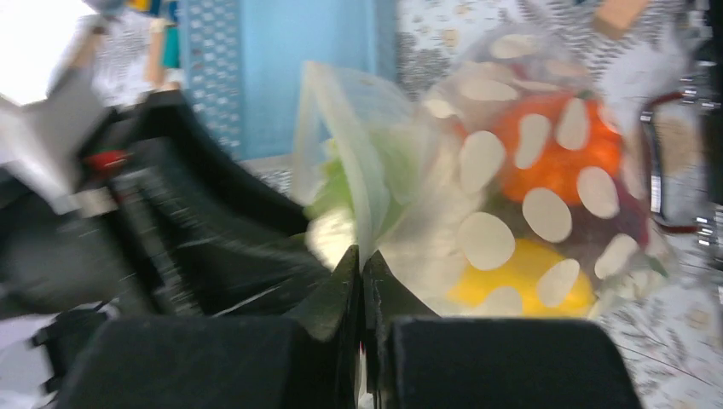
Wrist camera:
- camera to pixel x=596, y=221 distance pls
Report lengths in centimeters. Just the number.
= 18.5
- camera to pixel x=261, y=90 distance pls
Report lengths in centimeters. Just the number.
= 43.3
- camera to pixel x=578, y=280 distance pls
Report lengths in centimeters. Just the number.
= 18.1
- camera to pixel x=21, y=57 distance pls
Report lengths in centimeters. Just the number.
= 10.0
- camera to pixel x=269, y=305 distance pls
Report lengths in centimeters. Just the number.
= 17.2
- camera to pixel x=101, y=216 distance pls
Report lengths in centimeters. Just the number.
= 12.1
